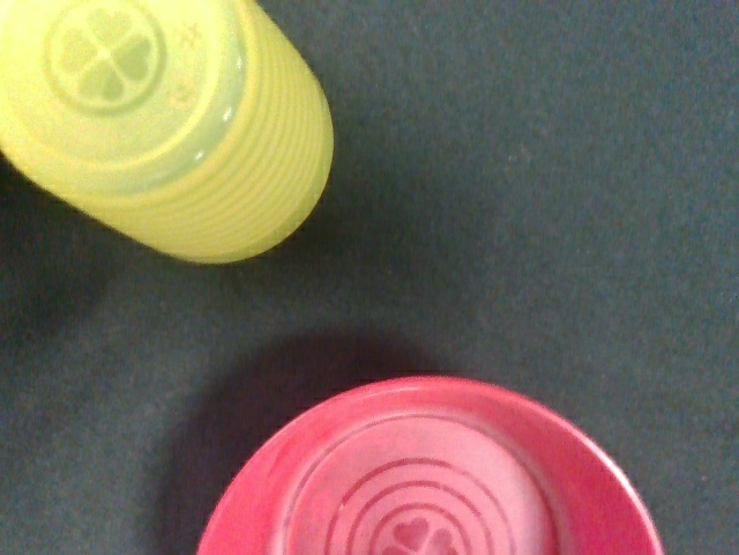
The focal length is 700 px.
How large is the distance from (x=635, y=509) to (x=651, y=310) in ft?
0.228

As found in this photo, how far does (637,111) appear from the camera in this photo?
8.59 inches

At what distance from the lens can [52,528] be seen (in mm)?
220

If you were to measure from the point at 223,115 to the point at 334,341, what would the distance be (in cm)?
9.6

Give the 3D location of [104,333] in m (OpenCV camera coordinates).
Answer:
(-0.083, 0.017, 0.221)

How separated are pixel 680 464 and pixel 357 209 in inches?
4.98

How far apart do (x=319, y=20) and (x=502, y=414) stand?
0.432 ft

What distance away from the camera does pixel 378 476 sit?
21.3 cm

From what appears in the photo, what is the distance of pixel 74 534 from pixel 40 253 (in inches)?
3.46

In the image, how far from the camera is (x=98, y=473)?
220 millimetres

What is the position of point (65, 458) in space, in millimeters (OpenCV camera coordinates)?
(-95, 56, 221)

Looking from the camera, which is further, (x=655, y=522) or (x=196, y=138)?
(x=655, y=522)

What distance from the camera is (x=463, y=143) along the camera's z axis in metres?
0.219

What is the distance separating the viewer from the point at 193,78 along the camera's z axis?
5.43 inches

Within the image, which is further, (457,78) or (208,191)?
(457,78)

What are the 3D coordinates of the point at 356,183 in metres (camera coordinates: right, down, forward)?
(-0.004, -0.030, 0.220)

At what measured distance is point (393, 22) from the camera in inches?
8.65

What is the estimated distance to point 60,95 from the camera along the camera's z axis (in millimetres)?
138

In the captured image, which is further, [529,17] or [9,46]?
[529,17]

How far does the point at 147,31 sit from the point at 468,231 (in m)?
0.115

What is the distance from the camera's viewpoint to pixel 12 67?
138 mm
